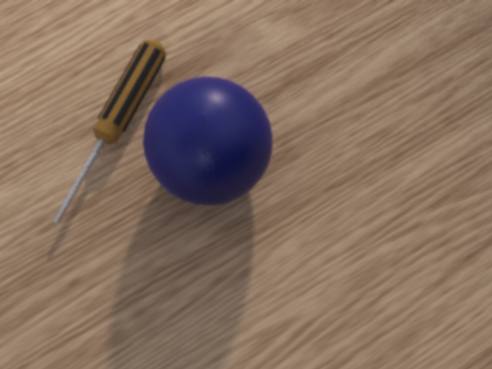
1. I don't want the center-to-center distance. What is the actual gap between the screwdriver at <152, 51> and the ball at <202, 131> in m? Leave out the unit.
0.024
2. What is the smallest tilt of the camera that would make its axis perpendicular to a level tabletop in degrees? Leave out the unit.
16
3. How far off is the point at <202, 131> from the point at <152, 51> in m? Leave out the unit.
0.091
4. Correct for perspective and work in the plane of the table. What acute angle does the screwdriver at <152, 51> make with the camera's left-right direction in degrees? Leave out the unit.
64
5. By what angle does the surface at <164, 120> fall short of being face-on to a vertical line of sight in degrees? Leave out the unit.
35
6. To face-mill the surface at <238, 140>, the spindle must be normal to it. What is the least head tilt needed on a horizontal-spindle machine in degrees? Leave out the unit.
54
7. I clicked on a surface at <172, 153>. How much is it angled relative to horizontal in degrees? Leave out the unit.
39
